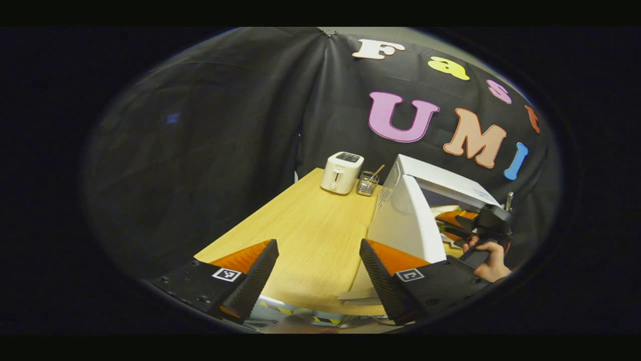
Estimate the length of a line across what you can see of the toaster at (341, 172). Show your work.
True size ~ 13.6 cm
Edges: (325, 167), (357, 177)
Apparent size = sqrt((357 - 325)**2 + (177 - 167)**2) = 34 px
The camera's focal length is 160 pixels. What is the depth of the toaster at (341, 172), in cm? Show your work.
Distance from the camera = focal length * true size / apparent size = 160 * 13.6 / 34 = 64.0 cm
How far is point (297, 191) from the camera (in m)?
0.64
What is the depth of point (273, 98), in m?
0.54
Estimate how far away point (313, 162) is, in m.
0.86
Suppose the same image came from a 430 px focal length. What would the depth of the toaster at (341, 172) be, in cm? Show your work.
Distance from the camera = focal length * true size / apparent size = 430 * 13.6 / 34 = 172.0 cm
